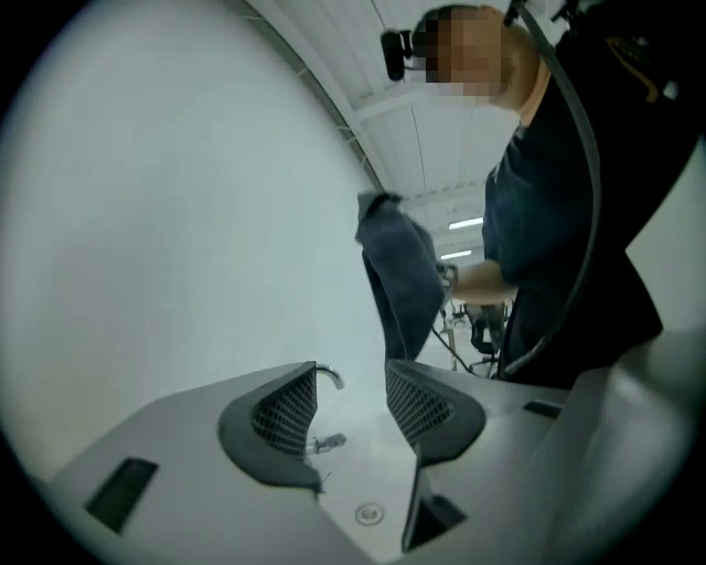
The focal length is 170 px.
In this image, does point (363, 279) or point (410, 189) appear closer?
point (363, 279)

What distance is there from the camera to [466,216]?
2.870 meters

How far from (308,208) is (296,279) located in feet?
1.051

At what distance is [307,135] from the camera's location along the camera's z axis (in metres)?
0.720

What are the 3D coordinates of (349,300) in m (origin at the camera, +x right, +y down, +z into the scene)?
(-0.019, 0.094, 0.815)

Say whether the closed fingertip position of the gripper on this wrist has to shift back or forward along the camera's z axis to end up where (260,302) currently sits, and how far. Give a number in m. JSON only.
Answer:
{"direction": "forward", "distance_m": 0.272}

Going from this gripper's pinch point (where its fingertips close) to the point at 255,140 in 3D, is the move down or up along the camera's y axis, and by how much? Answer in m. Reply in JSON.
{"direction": "up", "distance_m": 0.520}

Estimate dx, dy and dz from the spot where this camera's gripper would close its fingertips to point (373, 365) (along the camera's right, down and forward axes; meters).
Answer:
(0.113, 0.443, 0.808)

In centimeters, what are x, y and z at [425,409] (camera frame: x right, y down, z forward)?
(3.7, 6.5, 6.9)

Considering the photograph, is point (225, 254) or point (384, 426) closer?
point (225, 254)

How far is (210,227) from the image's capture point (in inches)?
11.20

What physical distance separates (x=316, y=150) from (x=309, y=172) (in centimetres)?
25.4

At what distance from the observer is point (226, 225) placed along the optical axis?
0.322 m

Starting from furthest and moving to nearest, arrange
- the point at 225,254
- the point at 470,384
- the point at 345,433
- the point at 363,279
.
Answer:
1. the point at 363,279
2. the point at 345,433
3. the point at 225,254
4. the point at 470,384

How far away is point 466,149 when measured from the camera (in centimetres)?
156.8

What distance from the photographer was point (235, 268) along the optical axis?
1.096 ft

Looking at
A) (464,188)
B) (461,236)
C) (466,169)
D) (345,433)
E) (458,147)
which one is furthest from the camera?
(461,236)

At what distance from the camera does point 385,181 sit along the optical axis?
1.954 metres

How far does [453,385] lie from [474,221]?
392.4 cm

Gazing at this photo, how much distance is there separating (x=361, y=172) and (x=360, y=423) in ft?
6.738

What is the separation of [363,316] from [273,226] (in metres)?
0.683

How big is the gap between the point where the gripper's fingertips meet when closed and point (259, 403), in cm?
7.2

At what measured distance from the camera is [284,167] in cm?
53.0

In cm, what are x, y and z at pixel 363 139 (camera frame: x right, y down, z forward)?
(10.2, -137.3, 132.0)

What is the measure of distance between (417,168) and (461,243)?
2.342 metres

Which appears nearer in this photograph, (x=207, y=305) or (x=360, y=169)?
(x=207, y=305)

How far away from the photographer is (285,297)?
45.8 centimetres
